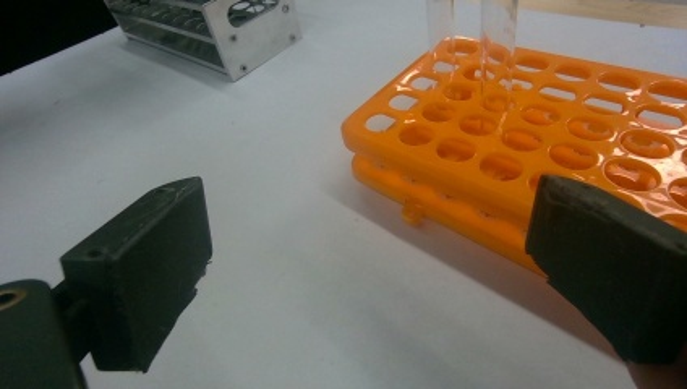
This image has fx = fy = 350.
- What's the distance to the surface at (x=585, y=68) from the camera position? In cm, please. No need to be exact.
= 20
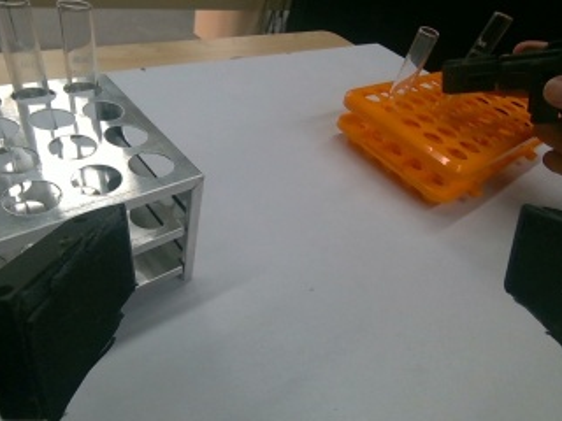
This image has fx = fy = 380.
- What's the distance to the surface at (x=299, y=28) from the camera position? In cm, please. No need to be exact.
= 144
